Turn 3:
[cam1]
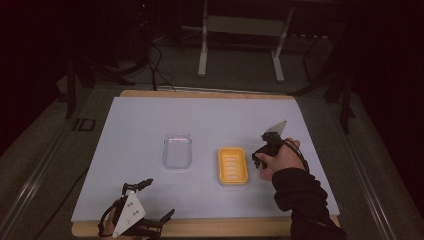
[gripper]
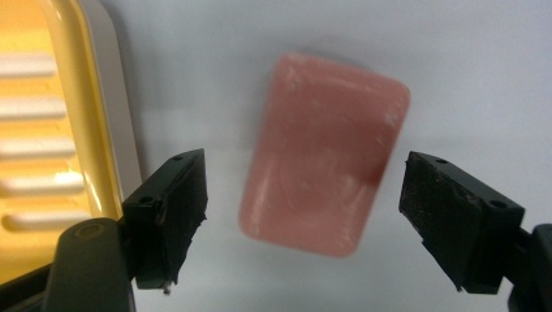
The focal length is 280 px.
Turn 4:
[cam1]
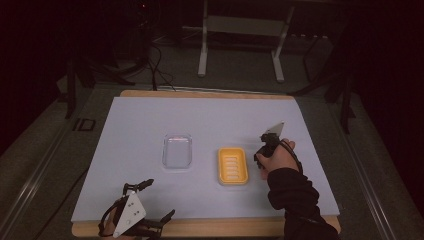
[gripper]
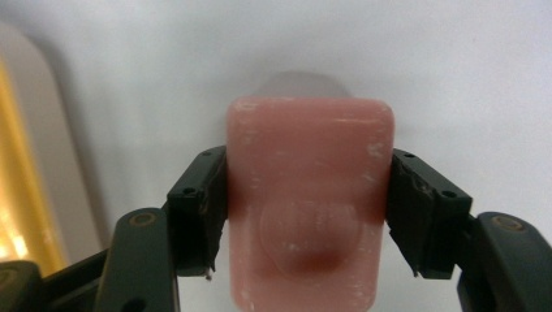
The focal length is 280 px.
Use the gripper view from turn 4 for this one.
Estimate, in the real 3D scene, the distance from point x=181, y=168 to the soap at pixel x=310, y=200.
59 mm.

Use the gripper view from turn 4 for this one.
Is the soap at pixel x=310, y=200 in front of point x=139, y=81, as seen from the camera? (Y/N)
Y.

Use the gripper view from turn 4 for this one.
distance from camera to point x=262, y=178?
80 mm.

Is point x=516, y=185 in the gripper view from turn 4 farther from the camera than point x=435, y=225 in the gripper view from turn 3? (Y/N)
Y.

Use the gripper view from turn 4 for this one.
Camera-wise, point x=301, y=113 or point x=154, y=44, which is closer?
Point x=301, y=113.

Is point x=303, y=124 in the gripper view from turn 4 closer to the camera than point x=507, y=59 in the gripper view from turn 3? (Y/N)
Y.

